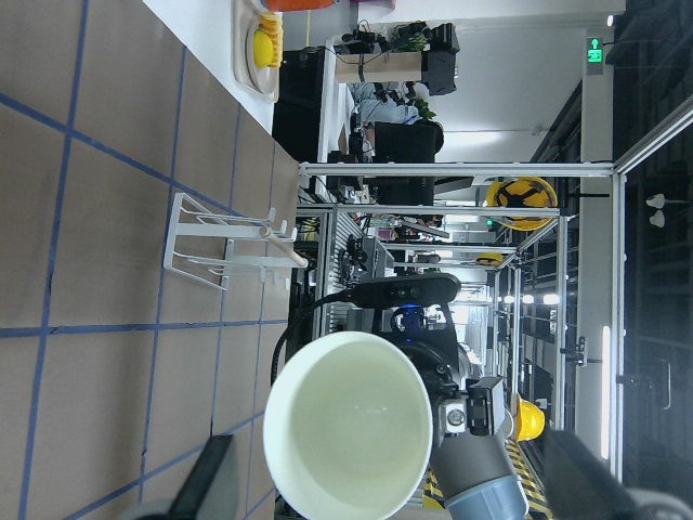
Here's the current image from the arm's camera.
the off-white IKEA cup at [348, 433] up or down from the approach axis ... down
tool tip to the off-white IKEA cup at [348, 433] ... 115mm
